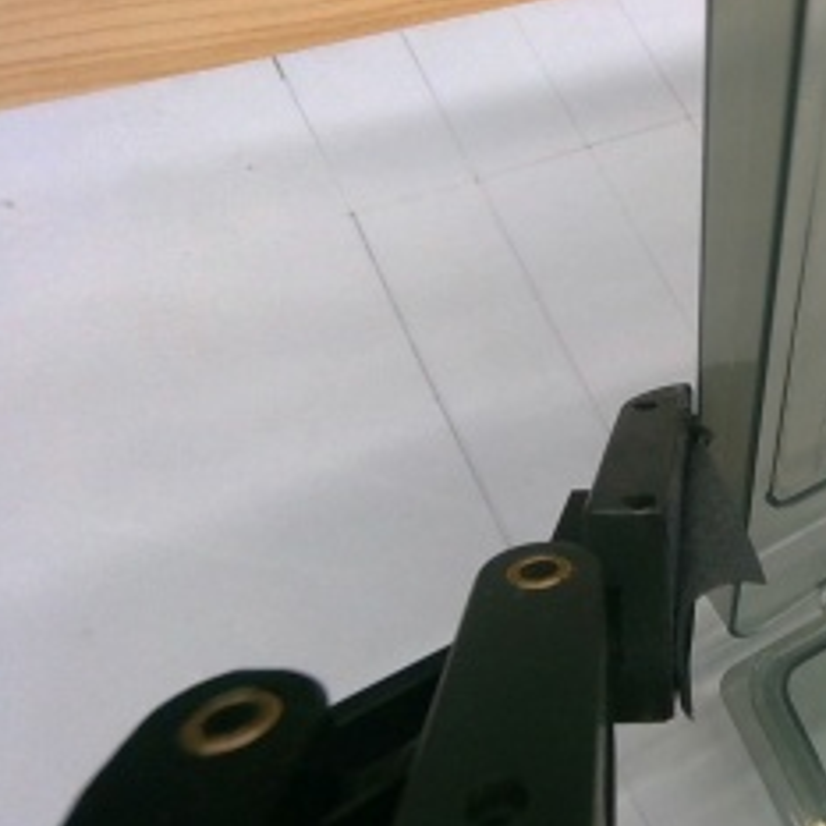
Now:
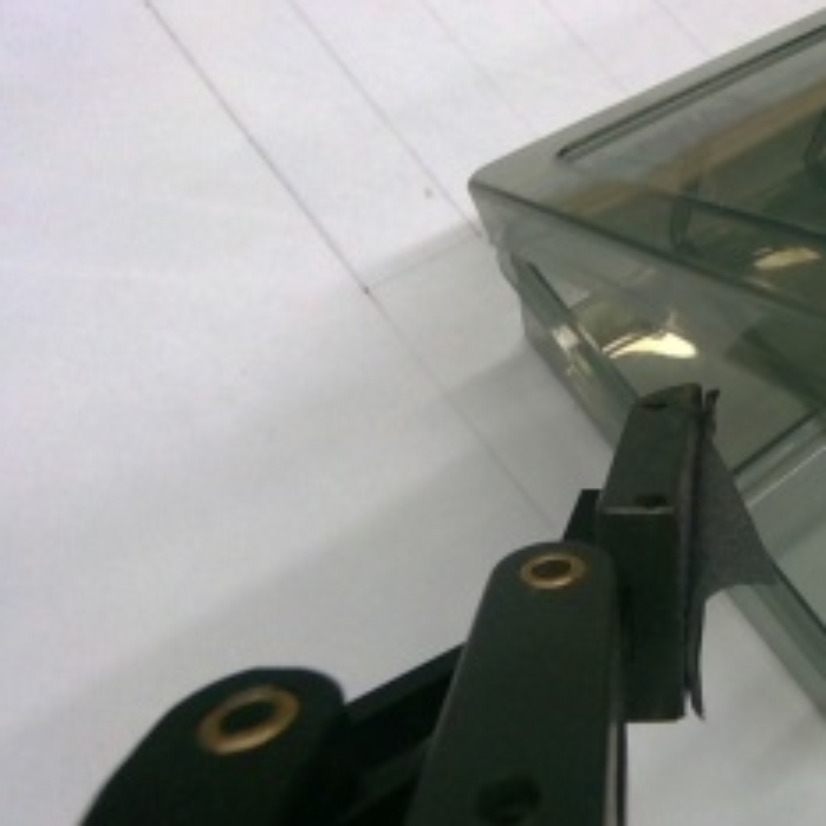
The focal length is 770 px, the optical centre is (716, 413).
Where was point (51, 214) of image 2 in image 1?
[217, 476]
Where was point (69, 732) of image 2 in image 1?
out of view
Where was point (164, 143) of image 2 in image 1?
[347, 394]
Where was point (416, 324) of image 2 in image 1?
hidden
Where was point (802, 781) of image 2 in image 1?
out of view
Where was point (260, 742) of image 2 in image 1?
on the gripper
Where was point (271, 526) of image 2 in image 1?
out of view
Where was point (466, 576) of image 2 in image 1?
out of view
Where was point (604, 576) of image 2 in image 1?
on the gripper
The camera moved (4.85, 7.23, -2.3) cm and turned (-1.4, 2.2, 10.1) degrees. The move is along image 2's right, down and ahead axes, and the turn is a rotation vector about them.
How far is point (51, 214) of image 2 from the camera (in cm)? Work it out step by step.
Same point in image 1: (217, 476)
Lens distortion: small
Corrected for the turn = (217, 476) rotated by (1.4, -2.2, -10.1) degrees = (193, 550)
Shift in y = 550 − 214 = 336 px
Pixels from centre = 550 − 413 = 137 px
Depth = (focal length × move down − pixels from centre × move ahead) / shift = (770 × 7.23 − 137 × (-2.3)) / 336 = (5567.1 − (-315.1)) / 336 = 5882.2 / 336 = 17.5 cm
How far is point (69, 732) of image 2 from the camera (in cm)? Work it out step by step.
Same point in image 1: out of view, so can't triangulate
Depth ≈ 13.7 cm
